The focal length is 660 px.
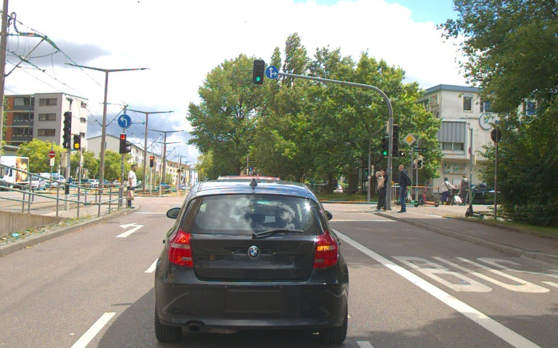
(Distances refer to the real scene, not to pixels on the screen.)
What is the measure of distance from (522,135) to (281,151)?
43226mm

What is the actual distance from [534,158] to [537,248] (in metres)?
7.83

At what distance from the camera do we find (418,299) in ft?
26.7

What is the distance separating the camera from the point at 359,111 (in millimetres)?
58050

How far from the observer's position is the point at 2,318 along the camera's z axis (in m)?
6.76

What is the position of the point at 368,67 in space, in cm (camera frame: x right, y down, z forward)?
(799, -905, 5903)

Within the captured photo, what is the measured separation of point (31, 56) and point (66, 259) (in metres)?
16.9

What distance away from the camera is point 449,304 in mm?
7930

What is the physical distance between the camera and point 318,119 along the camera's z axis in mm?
58492

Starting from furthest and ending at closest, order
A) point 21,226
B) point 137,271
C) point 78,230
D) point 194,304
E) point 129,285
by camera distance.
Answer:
point 78,230
point 21,226
point 137,271
point 129,285
point 194,304

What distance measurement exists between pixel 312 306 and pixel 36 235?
406 inches

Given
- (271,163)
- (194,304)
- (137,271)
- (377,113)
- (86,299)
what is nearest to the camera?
(194,304)

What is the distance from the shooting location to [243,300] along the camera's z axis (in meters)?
5.21

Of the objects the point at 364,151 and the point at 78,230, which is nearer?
the point at 78,230

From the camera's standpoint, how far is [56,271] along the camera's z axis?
32.3 feet

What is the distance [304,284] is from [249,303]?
0.47 meters

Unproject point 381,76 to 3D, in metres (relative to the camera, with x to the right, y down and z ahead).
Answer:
(9.21, -8.41, 59.69)

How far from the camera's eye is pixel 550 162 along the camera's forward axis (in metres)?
20.1

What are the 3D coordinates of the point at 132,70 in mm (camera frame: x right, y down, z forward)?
(-11760, -7904, 52482)

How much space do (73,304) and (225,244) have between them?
291 centimetres

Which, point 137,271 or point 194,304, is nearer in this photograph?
point 194,304

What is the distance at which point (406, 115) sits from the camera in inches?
2389

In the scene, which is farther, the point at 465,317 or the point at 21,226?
the point at 21,226
